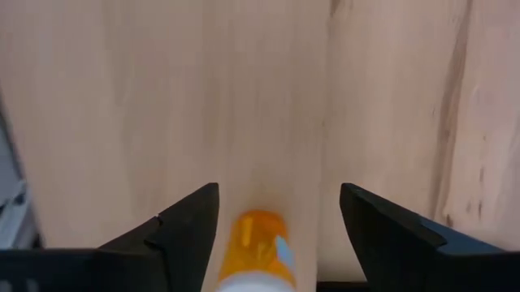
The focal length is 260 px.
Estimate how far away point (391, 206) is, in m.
0.08
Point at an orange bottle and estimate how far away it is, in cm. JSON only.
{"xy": [259, 255], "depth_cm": 12.8}
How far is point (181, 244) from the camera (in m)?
0.07
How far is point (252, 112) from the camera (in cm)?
15.4
